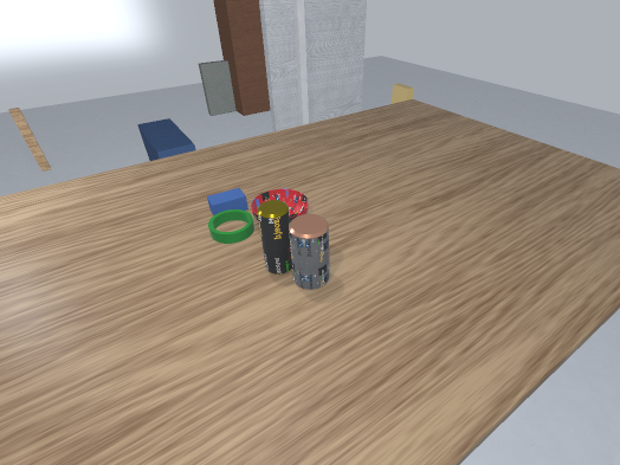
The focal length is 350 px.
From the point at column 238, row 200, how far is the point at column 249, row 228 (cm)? About 10 cm.
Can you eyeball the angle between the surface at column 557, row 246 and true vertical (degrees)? About 90°.
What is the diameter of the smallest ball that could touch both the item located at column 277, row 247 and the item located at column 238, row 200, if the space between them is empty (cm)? About 19 cm.
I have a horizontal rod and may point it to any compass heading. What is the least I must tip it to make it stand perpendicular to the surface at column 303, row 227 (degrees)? About 89°.
